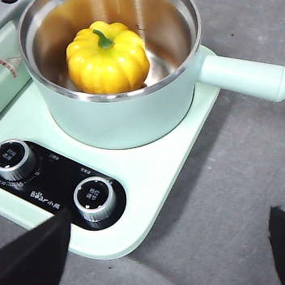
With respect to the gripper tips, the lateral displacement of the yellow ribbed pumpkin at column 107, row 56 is 2 inches to the left.
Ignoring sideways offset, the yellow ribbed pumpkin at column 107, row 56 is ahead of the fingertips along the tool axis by 10 inches.
